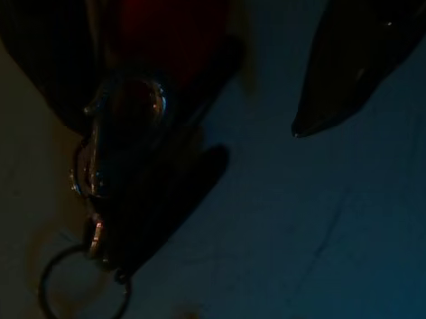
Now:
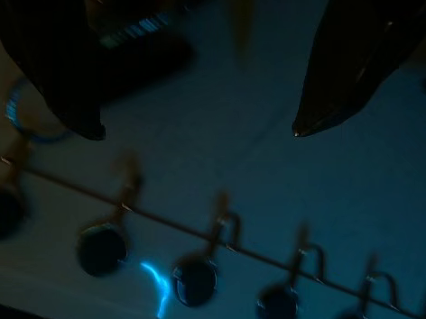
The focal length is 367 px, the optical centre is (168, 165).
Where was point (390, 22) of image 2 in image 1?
on the gripper
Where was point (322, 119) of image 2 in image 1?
on the gripper
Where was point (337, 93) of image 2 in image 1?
on the gripper
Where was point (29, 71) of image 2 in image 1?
on the gripper
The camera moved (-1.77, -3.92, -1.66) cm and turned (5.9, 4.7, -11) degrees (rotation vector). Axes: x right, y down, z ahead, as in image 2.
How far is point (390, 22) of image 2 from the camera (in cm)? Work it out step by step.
Match in image 1: it moves with the camera, so can't triangulate
Depth: about 6.6 cm
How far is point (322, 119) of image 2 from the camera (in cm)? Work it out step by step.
Match in image 1: it moves with the camera, so can't triangulate
Depth: about 9.0 cm
